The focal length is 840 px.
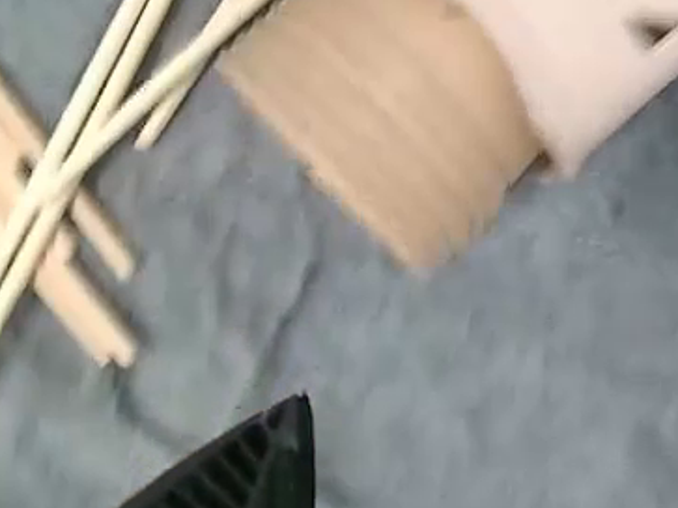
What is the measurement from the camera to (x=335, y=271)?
25.3cm

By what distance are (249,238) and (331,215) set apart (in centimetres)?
2.6

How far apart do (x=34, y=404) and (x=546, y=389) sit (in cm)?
15.7

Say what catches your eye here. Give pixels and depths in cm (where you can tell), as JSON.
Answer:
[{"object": "cups", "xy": [389, 105]}, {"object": "chopsticks", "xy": [43, 180], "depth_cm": 25.1}]

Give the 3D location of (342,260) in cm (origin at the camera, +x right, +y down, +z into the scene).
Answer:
(0.1, 0.2, 25.3)

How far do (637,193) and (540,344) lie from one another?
53 millimetres

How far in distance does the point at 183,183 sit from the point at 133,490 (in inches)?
3.78

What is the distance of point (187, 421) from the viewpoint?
0.259 metres

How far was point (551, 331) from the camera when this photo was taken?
25.2 cm

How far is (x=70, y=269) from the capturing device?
0.252 metres

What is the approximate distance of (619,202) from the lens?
0.247m

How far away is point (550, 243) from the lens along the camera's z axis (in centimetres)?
24.9

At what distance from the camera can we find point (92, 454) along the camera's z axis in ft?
0.859

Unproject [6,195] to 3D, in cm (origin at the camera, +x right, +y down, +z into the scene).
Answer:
(-9.6, -1.7, 25.1)

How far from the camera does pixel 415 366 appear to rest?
255mm
